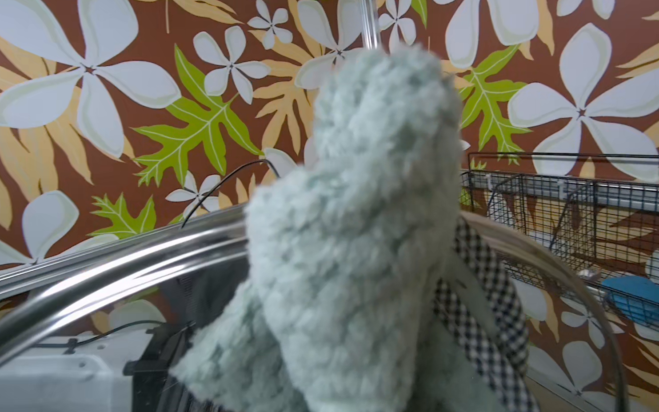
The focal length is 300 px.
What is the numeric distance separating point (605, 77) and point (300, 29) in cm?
59.4

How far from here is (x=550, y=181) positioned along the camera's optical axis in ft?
1.53

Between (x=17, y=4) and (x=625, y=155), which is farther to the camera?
(x=17, y=4)

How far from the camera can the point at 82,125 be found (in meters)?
0.54

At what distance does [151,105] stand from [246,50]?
21.6 centimetres

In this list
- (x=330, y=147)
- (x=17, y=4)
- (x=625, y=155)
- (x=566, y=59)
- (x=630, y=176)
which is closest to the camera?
(x=330, y=147)

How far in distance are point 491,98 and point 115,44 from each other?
68.6cm

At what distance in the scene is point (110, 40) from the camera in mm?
540

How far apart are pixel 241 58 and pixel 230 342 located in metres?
0.68

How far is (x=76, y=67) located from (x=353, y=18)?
587mm

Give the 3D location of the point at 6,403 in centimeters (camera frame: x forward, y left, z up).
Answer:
(27.8, 26.7, -15.3)

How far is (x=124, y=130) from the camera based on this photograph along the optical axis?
568 millimetres

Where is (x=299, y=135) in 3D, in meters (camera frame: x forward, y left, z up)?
(0.733, 0.069, 0.162)

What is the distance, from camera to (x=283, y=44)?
0.68 meters

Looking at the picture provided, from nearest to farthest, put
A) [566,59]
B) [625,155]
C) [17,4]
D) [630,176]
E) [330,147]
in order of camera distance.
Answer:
[330,147] < [625,155] < [630,176] < [566,59] < [17,4]

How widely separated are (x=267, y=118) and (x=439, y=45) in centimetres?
40.7

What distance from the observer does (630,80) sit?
365 millimetres

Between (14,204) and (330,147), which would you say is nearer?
(330,147)

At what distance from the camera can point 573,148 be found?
44.8cm

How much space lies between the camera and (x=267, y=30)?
662 mm

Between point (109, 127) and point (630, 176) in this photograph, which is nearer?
point (630, 176)

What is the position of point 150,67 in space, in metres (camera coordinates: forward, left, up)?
(0.573, 0.327, 0.239)

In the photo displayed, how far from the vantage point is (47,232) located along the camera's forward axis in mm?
541
